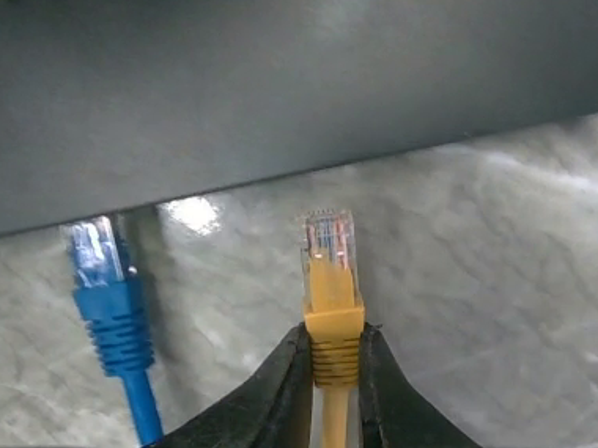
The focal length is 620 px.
3D distance between the spot at (427, 181) and the spot at (115, 194): 7.0cm
the spot at (217, 312) distance to camera: 15.9cm
the spot at (554, 216) distance from viewpoint: 14.6cm
distance the spot at (217, 312) to the spot at (381, 176): 5.4cm
the spot at (115, 194) z distance from camera: 13.0cm
